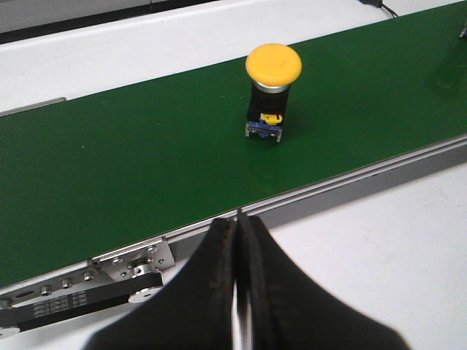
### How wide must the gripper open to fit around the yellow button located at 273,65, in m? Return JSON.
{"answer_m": 0.037}

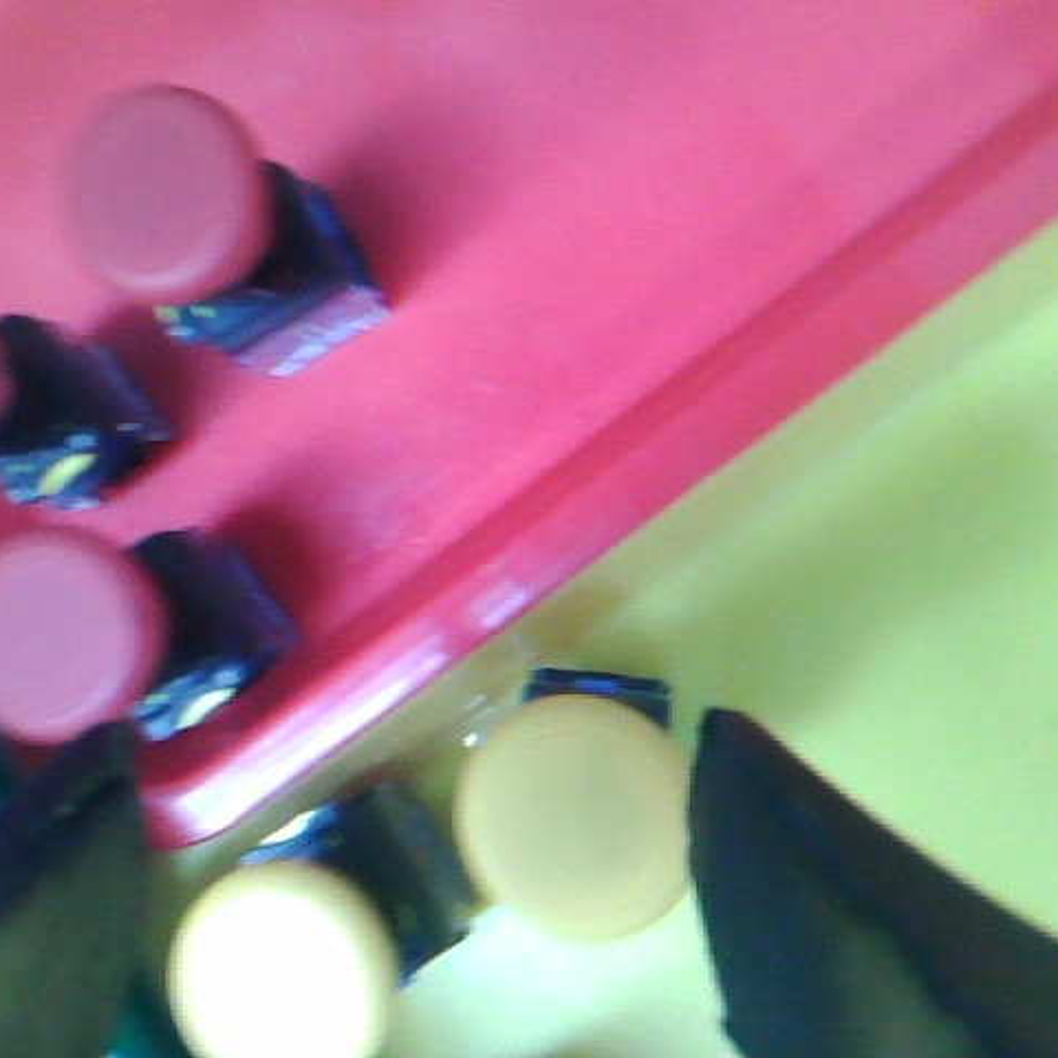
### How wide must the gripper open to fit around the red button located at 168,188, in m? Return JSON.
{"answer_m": 0.036}

